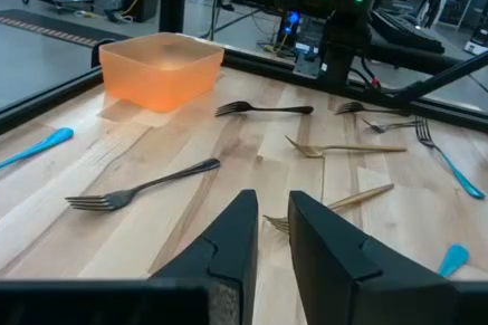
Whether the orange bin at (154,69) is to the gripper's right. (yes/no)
No

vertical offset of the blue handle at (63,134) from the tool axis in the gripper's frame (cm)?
Down 7.7 cm

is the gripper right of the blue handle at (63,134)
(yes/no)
Yes

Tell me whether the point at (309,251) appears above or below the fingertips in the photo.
Below

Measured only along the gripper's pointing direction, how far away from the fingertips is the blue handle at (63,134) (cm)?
29.2 cm

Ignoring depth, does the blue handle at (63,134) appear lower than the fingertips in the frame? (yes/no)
No

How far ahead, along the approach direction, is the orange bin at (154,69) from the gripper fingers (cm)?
40.5 cm

